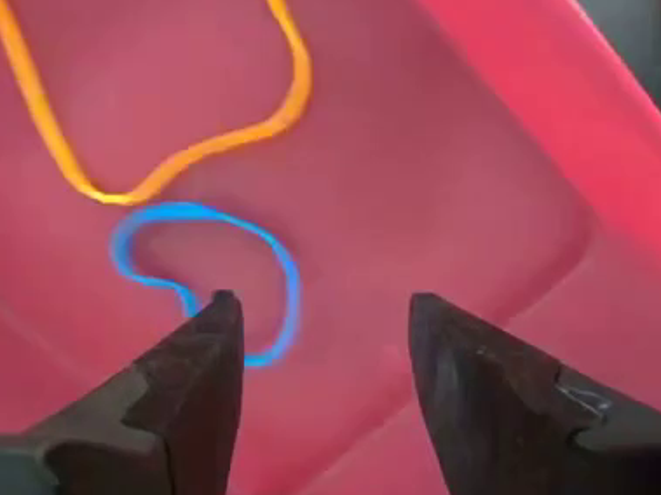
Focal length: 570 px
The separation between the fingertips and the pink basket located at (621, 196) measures 4 in.
